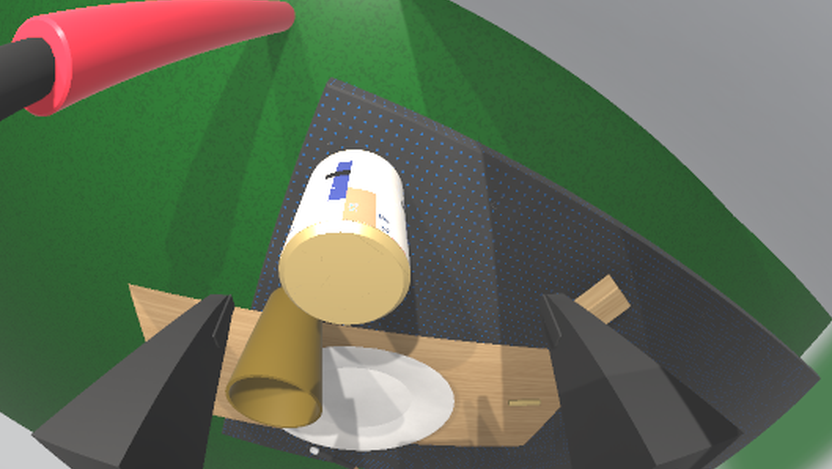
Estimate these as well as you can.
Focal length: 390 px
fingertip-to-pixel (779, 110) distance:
32.5 cm.
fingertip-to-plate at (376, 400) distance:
38.7 cm.
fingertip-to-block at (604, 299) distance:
31.6 cm.
